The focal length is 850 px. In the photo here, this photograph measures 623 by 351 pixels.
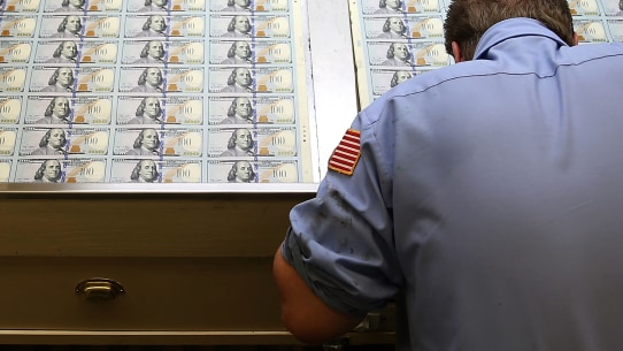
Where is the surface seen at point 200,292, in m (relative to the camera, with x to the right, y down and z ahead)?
(-0.17, 0.18, 1.34)

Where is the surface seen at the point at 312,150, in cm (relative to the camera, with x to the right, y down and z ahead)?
(0, -4, 128)

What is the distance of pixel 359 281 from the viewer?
96 cm

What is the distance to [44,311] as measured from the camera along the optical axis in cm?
136

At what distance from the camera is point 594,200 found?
85cm

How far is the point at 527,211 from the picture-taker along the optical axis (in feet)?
2.77

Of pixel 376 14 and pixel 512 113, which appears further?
pixel 376 14

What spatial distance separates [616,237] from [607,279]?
4cm

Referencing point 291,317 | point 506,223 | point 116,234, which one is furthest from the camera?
point 116,234

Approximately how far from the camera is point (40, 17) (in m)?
1.41

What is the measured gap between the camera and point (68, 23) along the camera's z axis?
1403 mm

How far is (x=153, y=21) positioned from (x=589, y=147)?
2.66ft

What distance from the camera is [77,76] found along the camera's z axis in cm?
134

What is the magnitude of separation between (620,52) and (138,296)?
81 centimetres

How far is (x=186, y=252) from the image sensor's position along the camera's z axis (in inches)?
49.8

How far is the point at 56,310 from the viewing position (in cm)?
136

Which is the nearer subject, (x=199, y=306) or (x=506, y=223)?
(x=506, y=223)

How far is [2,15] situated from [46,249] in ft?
1.39

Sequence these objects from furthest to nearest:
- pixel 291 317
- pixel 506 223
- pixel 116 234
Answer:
pixel 116 234
pixel 291 317
pixel 506 223

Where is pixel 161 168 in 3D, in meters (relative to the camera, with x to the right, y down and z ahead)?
(-0.22, -0.01, 1.25)

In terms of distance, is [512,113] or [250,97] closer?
[512,113]

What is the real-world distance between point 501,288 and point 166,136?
0.62 meters

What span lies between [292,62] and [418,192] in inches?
21.4
